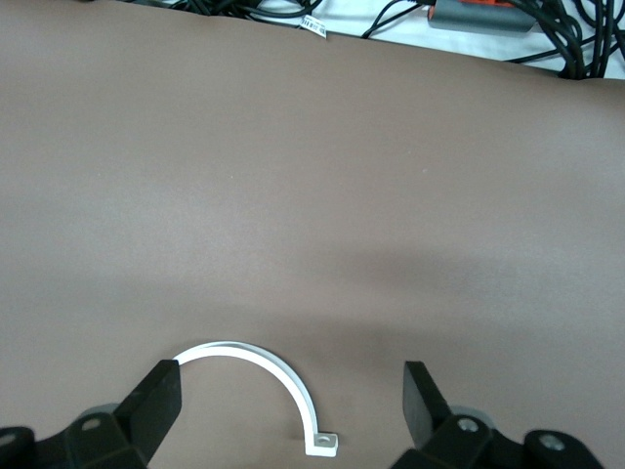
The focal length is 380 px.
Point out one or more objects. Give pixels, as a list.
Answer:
- white half-ring clamp (278,366)

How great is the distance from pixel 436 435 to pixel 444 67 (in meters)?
0.34

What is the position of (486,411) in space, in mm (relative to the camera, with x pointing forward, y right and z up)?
(341, 155, -157)

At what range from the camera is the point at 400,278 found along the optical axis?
1.132 ft

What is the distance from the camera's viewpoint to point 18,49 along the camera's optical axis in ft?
1.16

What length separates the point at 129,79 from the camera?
352mm

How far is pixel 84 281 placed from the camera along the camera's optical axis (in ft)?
1.13

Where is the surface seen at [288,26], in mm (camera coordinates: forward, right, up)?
(358, -26, 202)

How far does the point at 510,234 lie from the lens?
347 millimetres

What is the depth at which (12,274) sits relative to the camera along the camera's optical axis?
0.34m

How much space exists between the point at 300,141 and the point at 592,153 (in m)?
0.27

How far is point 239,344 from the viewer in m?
0.34

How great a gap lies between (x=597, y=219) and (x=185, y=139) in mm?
389

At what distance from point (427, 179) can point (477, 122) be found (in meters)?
0.07

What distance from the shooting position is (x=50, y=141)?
34.9 centimetres
